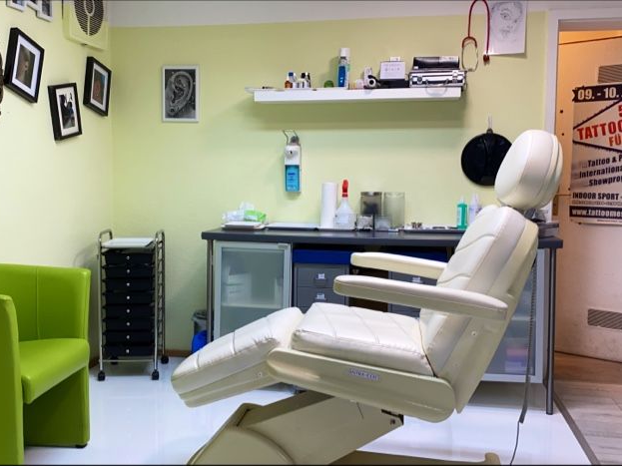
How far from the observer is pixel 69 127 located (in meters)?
3.36

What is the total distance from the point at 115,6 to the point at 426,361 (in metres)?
3.30

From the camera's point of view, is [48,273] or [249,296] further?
[249,296]

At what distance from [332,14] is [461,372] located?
2676mm

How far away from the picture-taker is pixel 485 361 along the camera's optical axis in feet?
5.94

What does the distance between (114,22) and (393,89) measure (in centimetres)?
198

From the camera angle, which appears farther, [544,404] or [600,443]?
[544,404]

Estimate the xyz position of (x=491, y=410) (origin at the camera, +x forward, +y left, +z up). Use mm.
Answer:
(3057, -964, -950)

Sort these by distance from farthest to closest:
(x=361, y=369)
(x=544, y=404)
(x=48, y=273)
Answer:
(x=544, y=404), (x=48, y=273), (x=361, y=369)

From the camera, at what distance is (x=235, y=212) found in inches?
142

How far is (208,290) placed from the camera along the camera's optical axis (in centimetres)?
326

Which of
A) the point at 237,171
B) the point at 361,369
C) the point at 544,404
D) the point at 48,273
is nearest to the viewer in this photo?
the point at 361,369

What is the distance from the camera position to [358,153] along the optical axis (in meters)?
3.72

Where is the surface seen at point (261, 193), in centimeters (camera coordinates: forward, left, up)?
(382, 34, 27)

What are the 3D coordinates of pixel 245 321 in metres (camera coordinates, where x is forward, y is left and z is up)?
(3.37, 0.40, -0.53)

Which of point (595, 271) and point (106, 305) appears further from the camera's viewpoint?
point (595, 271)

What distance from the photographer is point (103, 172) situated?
3.79m

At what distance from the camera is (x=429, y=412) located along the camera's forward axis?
1.75 metres

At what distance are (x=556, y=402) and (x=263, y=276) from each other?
180 centimetres

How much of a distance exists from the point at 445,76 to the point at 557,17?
2.61 ft

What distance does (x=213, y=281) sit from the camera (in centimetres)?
327

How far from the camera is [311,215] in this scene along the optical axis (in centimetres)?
379

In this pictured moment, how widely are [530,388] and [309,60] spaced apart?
2.46 m
